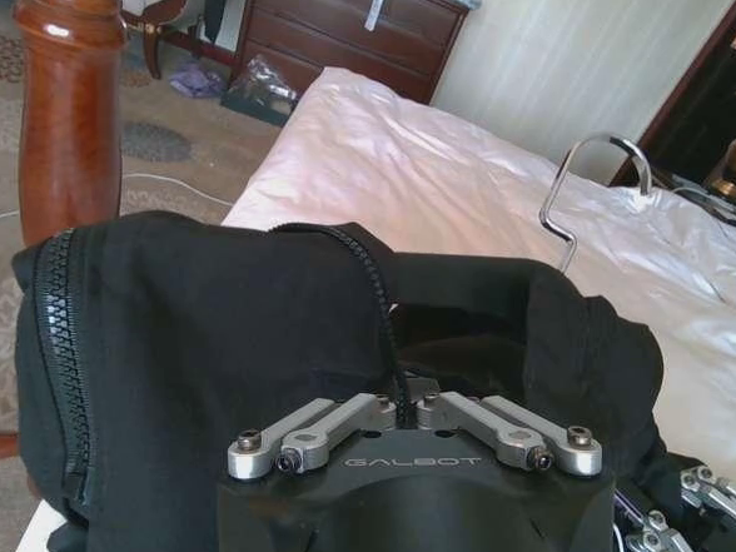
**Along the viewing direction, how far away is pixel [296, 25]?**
about 9 feet

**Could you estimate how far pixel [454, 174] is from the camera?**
about 4 feet

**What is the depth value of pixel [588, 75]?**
about 11 feet

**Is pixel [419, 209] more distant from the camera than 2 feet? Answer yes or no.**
yes

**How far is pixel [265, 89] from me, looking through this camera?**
about 9 feet

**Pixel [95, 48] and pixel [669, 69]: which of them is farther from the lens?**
pixel [669, 69]

